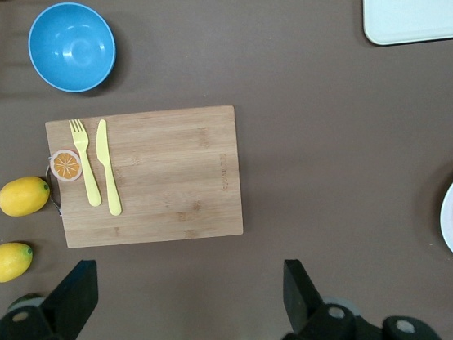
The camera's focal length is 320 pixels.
What would you say the width of the cutting board at column 174, row 156 is, in m? Digits only.
0.321
What would you say the width of the orange at column 65, row 163 is, in m? Digits only.
0.055
How far back from the lens is the orange at column 65, row 163, in m? Digits only.
0.555
what's the real distance the cutting board at column 174, row 156 to the orange at column 65, row 163
(in m) Digits only.
0.192
